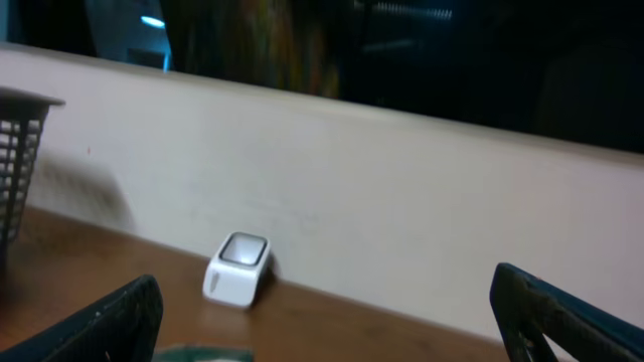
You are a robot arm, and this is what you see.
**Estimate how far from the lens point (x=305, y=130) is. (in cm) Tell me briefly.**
Roughly 63.6 cm.

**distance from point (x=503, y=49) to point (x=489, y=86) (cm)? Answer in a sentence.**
It's about 7.1 cm.

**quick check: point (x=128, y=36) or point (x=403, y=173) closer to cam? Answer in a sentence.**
Point (x=403, y=173) is nearer the lens.

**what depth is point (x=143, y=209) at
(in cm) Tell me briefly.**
Looks like 73.1 cm.

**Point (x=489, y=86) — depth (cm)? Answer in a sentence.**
The depth is 61.5 cm.

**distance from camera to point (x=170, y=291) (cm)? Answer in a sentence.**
Point (x=170, y=291) sits about 55.3 cm away.

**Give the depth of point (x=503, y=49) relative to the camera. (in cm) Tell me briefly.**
60.4 cm or so.

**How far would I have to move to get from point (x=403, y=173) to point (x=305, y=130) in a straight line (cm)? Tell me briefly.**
Around 20.3 cm, point to point.

